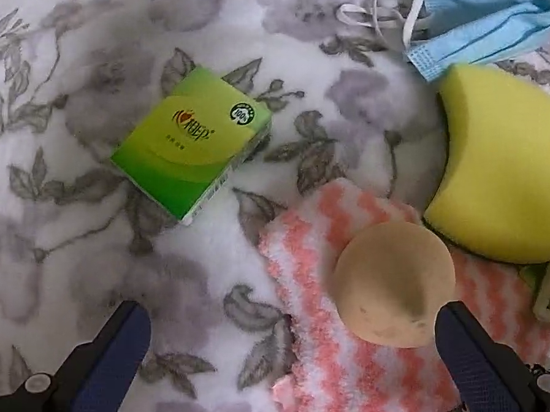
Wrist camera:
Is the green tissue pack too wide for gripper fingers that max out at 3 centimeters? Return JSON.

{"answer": true}

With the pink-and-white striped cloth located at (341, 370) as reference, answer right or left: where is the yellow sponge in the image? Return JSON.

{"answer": "right"}

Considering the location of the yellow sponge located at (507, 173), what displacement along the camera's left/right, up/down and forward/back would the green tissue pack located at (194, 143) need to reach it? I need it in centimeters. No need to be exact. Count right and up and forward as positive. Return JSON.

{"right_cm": 14, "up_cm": -1, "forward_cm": -2}

